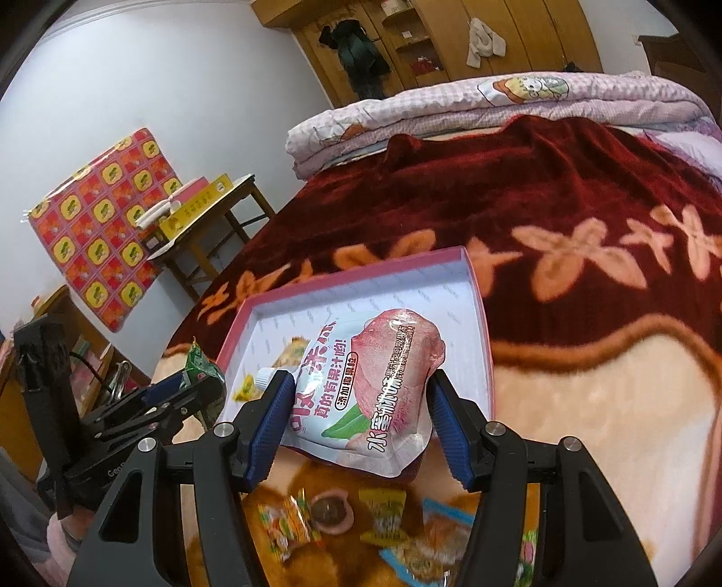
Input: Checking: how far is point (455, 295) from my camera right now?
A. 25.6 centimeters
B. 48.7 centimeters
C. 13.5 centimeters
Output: A. 25.6 centimeters
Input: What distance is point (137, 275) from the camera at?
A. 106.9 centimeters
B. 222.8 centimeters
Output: A. 106.9 centimeters
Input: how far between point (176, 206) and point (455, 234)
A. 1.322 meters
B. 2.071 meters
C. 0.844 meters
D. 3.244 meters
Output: A. 1.322 meters
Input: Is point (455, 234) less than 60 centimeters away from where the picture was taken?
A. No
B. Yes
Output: B. Yes
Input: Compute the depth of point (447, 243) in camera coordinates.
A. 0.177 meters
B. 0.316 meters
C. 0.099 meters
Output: B. 0.316 meters
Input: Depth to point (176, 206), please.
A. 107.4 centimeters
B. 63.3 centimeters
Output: A. 107.4 centimeters
